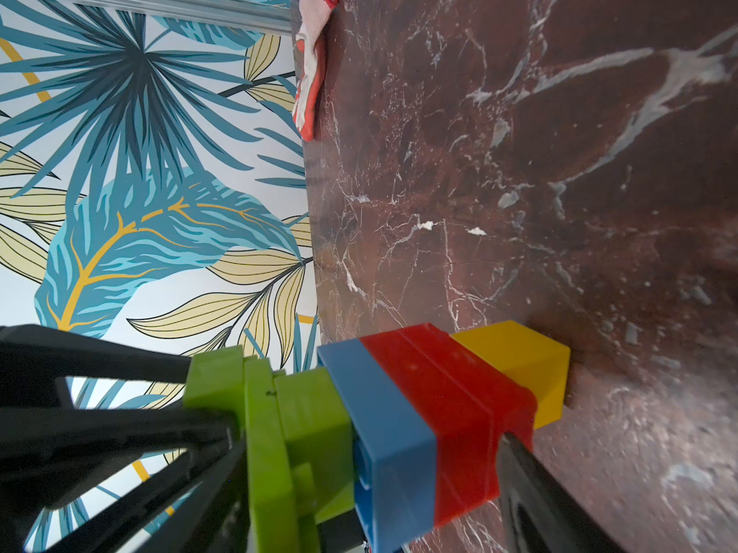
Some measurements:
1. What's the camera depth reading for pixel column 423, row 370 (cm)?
11.5 centimetres
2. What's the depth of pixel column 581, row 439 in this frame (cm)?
13.3 centimetres
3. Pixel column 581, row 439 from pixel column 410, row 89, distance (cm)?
22.4 centimetres
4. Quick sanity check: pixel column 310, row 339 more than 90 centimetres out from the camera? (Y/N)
N
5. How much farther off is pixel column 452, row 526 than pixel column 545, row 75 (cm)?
11.3 centimetres
